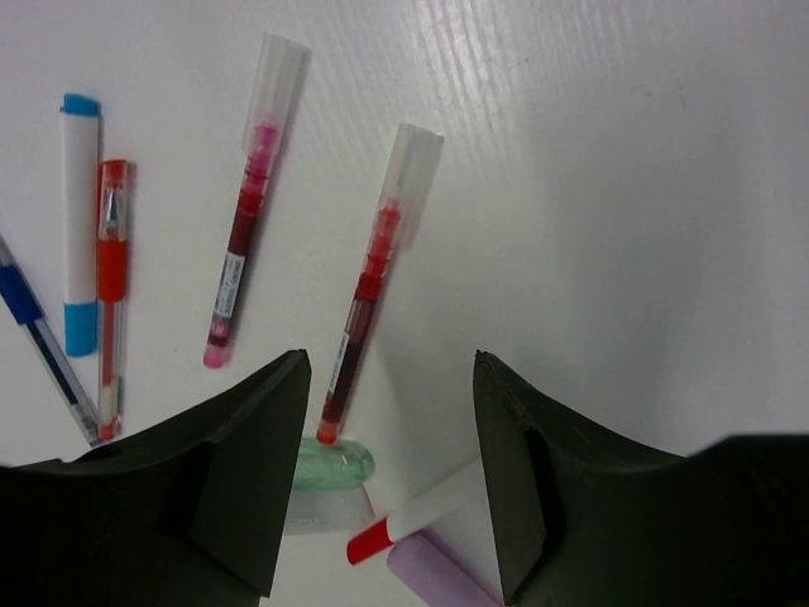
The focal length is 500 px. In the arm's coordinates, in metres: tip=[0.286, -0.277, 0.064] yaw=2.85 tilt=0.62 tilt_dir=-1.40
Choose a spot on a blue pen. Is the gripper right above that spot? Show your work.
Blue pen: pixel (18, 296)
Going straight down, the gripper lands at: (432, 309)
Offset right in the image: about -0.206 m
Offset up in the image: about -0.006 m (as if seen from straight overhead; perspective puts the point's pixel above the landing spot)
Image right, in the arm's axes = (cos(yaw), sin(yaw)) = (cos(2.85), sin(2.85)) = (-0.958, 0.287)
Image up, in the arm's axes = (-sin(yaw), cos(yaw)) = (-0.287, -0.958)
Move = offset right * image right + offset up * image up = -0.206 * (-0.958, 0.287) + (-0.006) * (-0.287, -0.958) = (0.199, -0.053) m
Target = tip + move = (0.286, -0.277) + (0.199, -0.053) = (0.485, -0.330) m
Length of the move = sqrt(0.199^2 + (-0.053)^2) = 0.206 m
Lined up (within 0.02 m)? 0.206 >= 0.02, so no
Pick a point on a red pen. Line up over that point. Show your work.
Red pen: pixel (417, 146)
Going straight down, the gripper lands at: (432, 309)
Offset right in the image: about -0.005 m
Offset up in the image: about 0.062 m
Image right, in the arm's axes = (cos(yaw), sin(yaw)) = (cos(2.85), sin(2.85)) = (-0.958, 0.287)
Image up, in the arm's axes = (-sin(yaw), cos(yaw)) = (-0.287, -0.958)
Move = offset right * image right + offset up * image up = -0.005 * (-0.958, 0.287) + 0.062 * (-0.287, -0.958) = (-0.013, -0.061) m
Target = tip + move = (0.286, -0.277) + (-0.013, -0.061) = (0.273, -0.338) m
Length of the move = sqrt((-0.013)^2 + (-0.061)^2) = 0.062 m
Lined up to begin with (within 0.02 m)? 0.062 >= 0.02, so no
